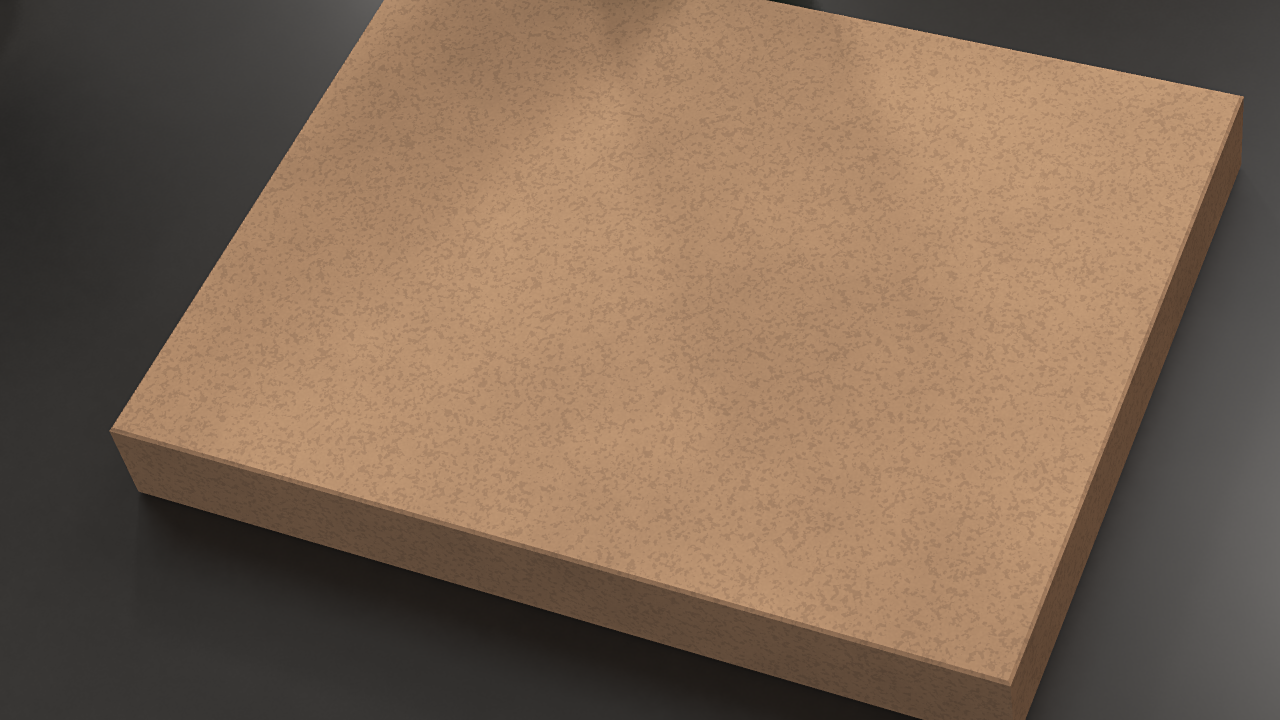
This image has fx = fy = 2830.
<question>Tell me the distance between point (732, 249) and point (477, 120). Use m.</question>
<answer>0.087</answer>
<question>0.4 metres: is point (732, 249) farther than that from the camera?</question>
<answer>Yes.</answer>
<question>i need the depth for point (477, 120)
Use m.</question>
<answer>0.762</answer>
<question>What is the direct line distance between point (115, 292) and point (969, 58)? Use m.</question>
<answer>0.241</answer>
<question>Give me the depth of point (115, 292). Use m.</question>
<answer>0.780</answer>
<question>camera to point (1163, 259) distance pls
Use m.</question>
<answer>0.700</answer>
